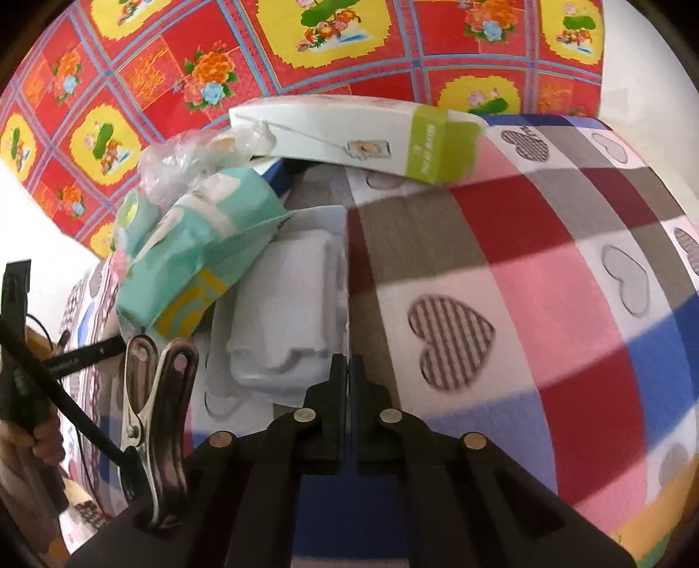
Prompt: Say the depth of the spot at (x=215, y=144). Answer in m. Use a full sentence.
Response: The spot at (x=215, y=144) sits 0.192 metres from the camera.

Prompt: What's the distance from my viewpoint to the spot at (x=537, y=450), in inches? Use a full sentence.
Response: Looking through the camera, the spot at (x=537, y=450) is about 3.7 inches away.

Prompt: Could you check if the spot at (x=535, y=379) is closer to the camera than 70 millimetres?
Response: No.

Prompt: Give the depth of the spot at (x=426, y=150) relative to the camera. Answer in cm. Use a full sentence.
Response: The z-distance from the camera to the spot at (x=426, y=150) is 16.1 centimetres.

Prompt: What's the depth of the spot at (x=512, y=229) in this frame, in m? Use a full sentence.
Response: The range from the camera to the spot at (x=512, y=229) is 0.156 metres.

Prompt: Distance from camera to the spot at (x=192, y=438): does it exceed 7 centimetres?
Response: Yes.

